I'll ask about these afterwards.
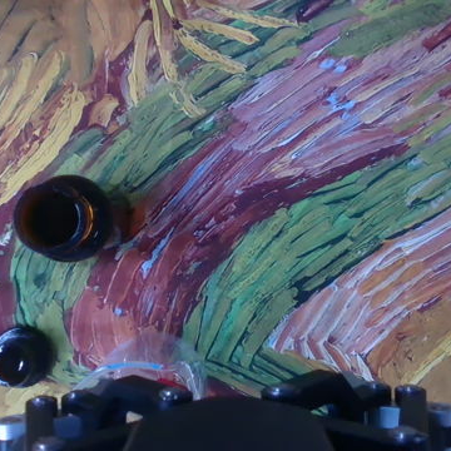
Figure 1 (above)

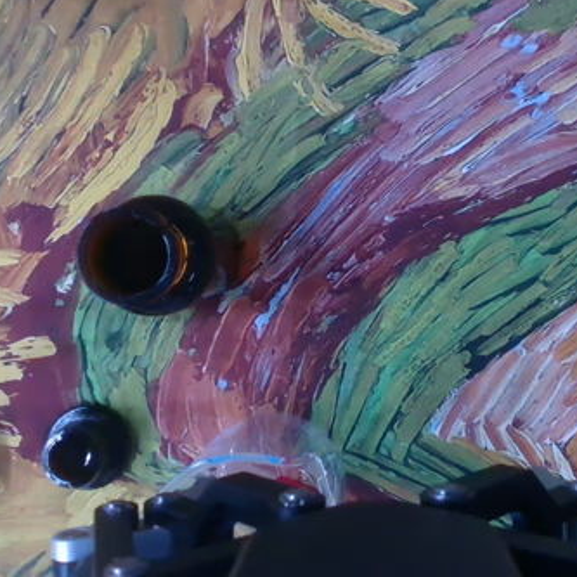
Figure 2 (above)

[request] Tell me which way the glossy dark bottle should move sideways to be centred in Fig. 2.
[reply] right
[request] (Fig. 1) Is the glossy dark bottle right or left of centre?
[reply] left
